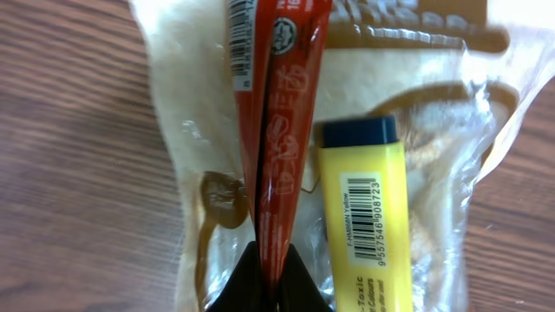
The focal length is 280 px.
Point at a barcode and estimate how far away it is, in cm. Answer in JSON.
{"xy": [361, 185], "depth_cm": 8.3}
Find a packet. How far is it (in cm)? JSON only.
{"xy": [446, 65], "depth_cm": 10.3}
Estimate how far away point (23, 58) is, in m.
0.111
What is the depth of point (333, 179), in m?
0.087
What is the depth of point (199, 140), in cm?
11.4
